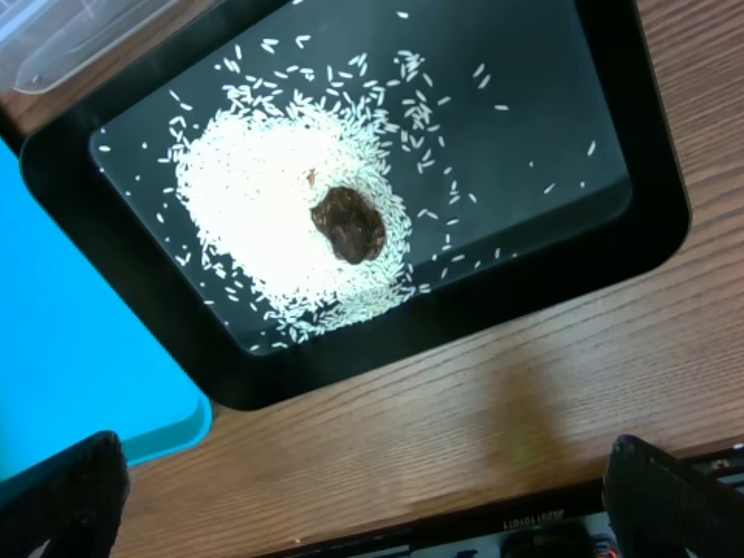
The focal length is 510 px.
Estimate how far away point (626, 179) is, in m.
0.25
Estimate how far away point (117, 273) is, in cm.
27.6
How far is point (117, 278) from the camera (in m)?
0.28
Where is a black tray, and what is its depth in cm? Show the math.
Location: (600, 217)
Opposite edges: (89, 259), (648, 60)
Size in the image = sqrt((648 - 89)^2 + (259 - 60)^2) = 593 px
Physical size: about 27.6 cm
Depth = focal length * physical size / size in the image = 510 * 27.6 / 593 = 23.7 cm
